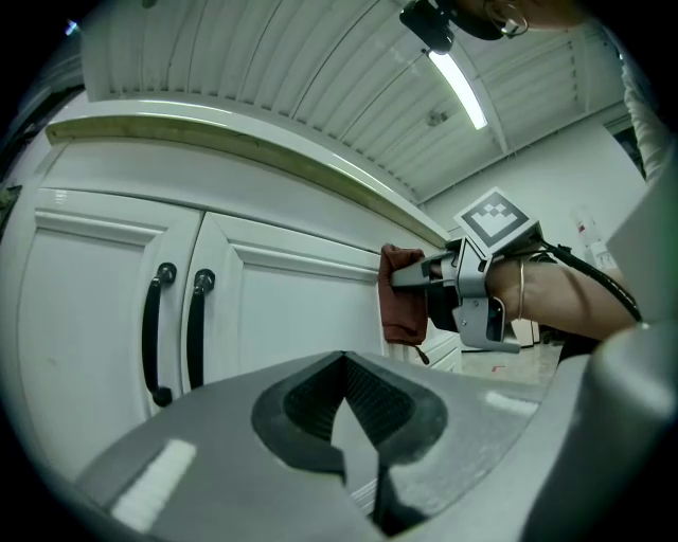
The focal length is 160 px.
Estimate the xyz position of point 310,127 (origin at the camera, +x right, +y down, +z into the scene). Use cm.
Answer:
(-36.6, -191.5, 168.2)

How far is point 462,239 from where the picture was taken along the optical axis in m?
0.134

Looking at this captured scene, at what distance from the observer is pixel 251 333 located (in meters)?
0.136

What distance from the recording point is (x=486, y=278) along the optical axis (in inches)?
4.30

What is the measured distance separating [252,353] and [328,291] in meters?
0.110

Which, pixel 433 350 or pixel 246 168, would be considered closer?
pixel 246 168

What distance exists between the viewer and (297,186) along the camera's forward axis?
0.209 metres

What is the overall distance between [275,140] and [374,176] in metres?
2.493

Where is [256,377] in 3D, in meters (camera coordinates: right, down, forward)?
(-0.041, 0.054, 0.067)

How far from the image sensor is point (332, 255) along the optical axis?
0.212m

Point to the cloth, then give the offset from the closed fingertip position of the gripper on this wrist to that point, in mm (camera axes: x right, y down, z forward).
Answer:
(403, 307), offset (82, -3, 100)

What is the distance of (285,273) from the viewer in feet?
0.570

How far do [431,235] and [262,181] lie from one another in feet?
1.408

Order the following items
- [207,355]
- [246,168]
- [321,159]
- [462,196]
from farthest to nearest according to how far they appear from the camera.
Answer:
[462,196] → [321,159] → [246,168] → [207,355]

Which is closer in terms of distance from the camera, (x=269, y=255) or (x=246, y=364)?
(x=246, y=364)

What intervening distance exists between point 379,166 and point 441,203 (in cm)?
130.9

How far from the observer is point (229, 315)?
126 mm

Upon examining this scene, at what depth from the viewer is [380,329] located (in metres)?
0.232
